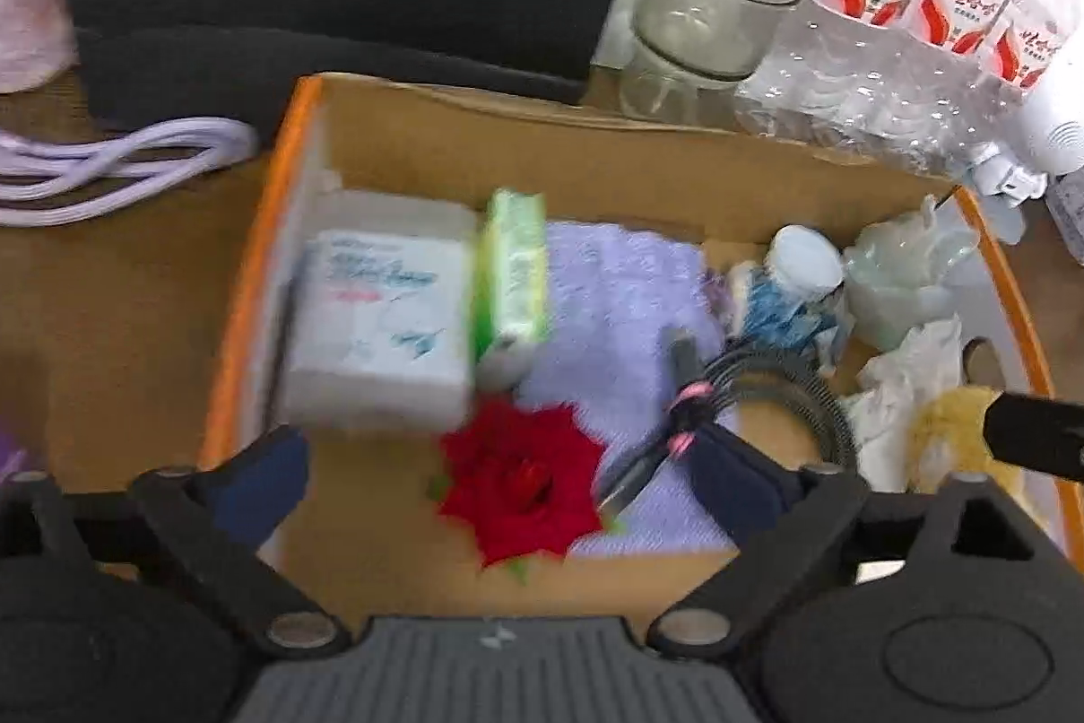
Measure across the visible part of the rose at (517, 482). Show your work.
True size ≈ 4.7 cm
Edge pixels: (450, 482), (592, 483)
Size in the image = √((592 - 450)² + (483 - 482)²) = 142 px
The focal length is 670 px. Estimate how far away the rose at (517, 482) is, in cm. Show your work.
Distance from the camera = focal length · true size / size in the image = 670 · 4.7 / 142 = 22.2 cm
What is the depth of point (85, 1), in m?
0.250
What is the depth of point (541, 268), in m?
0.240
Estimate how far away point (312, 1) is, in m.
0.260
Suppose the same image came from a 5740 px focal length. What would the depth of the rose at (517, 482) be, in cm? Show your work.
Distance from the camera = focal length · true size / size in the image = 5740 · 4.7 / 142 = 190.0 cm
